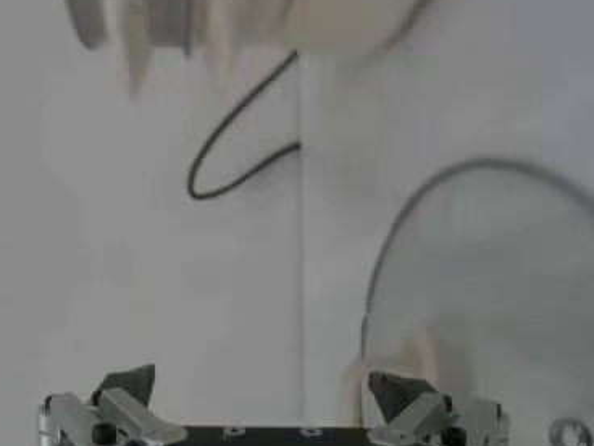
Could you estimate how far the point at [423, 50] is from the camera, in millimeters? The point at [423, 50] sits about 346 mm away.
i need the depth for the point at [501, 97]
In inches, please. Its depth is about 11.1 in.
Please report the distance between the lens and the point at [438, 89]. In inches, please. Looks like 12.9 in.
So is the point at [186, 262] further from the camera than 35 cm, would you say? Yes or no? yes
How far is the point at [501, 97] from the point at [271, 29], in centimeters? That's roughly 13.3 cm.
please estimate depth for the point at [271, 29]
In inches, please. The depth is 12.6 in.
